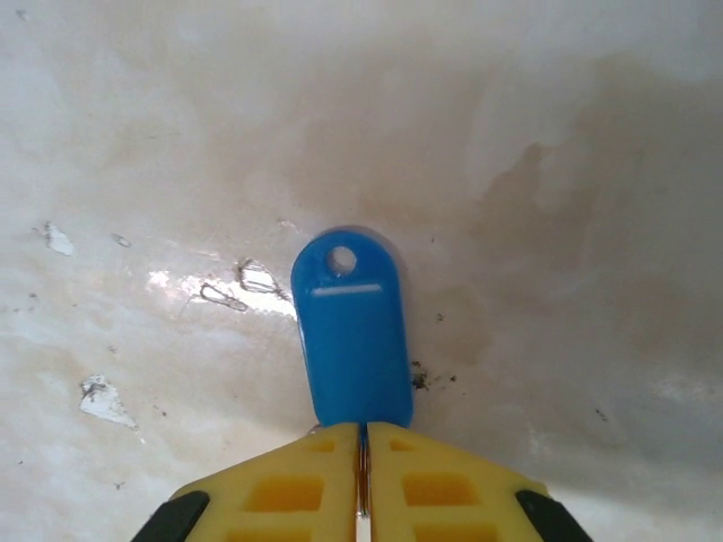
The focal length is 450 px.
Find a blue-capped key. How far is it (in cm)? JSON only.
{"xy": [345, 281], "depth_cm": 8.9}
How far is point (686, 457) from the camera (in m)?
0.09
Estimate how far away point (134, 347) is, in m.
0.11
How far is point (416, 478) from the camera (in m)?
0.07
